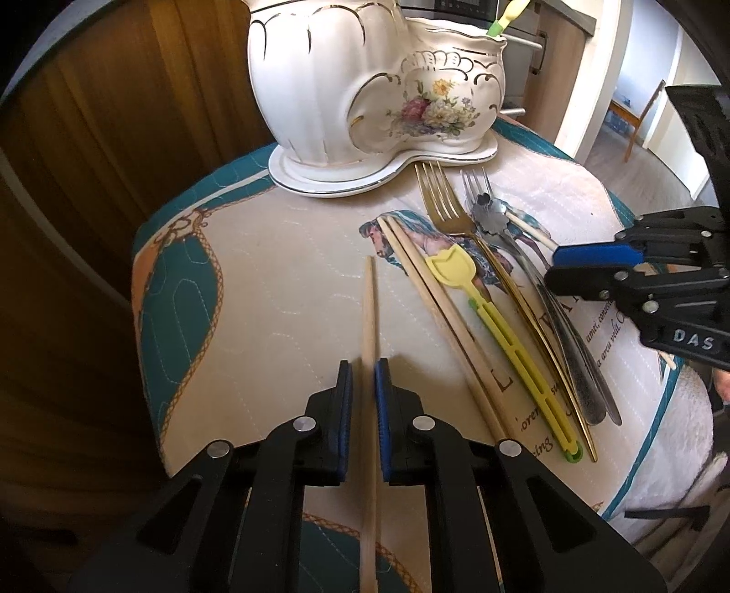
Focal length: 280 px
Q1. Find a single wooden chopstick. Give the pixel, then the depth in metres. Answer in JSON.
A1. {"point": [369, 309], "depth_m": 0.144}

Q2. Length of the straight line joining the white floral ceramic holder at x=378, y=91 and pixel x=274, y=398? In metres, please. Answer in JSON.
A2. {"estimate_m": 0.158}

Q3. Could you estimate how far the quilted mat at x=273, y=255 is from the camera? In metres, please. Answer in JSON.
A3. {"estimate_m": 0.162}

